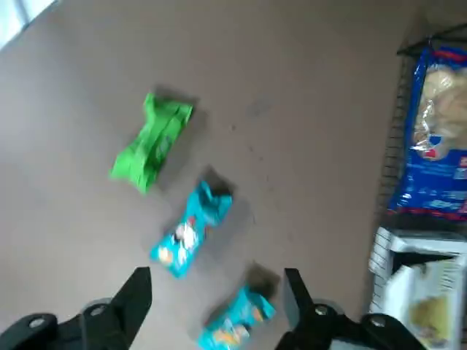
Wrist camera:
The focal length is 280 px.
> Reading across the image the way English is read, which one comes earlier, the teal packet at pixel column 250, row 309 or the green packet at pixel column 139, row 164?
the green packet
> If grasping right here misses the green packet at pixel column 139, row 164, should the retry be further to the right or left in the camera view?
left
